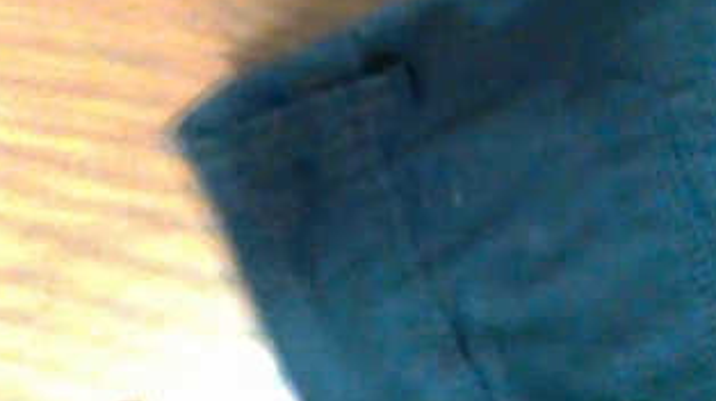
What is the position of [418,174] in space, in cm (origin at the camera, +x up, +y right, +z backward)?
(0.7, 1.6, -18.9)

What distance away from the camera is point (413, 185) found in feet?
0.619

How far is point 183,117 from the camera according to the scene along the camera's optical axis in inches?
7.51

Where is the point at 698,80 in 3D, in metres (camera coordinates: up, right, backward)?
(0.030, 0.085, -0.180)

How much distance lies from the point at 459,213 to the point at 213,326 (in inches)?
2.72

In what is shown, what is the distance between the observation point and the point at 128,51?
0.628 feet

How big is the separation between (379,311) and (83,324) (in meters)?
0.077

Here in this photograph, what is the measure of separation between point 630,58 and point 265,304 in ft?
0.366

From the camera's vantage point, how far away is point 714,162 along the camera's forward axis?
179mm

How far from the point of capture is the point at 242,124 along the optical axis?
0.190m

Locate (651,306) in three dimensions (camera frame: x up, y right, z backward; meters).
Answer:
(-0.026, 0.072, -0.180)

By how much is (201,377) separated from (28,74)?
0.296 ft

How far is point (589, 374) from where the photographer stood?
182mm

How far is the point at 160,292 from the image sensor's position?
19.3cm

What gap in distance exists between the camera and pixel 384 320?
0.188 meters

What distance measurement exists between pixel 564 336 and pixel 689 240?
0.039 metres

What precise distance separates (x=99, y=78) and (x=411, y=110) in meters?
0.081

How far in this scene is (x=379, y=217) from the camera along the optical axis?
7.45 inches
